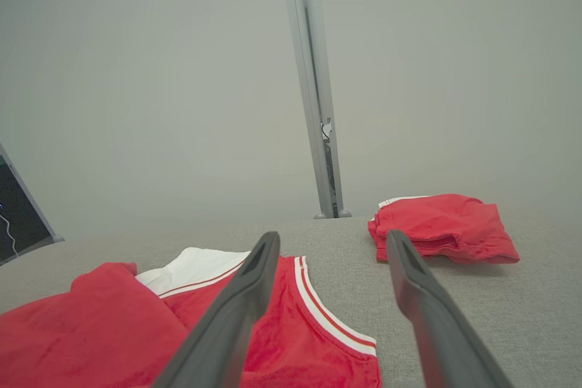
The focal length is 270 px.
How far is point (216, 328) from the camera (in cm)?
6.5
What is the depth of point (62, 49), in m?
0.656
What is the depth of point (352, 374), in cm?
19.7
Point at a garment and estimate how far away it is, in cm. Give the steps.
Position in the image: (452, 227)
Opposite edges: (368, 228), (504, 228)
Apparent size = 504 − 368 = 136 px
Actual size ≈ 15.7 cm
Depth = focal length × actual size ÷ apparent size = 270 × 15.7 ÷ 136 = 31.2 cm
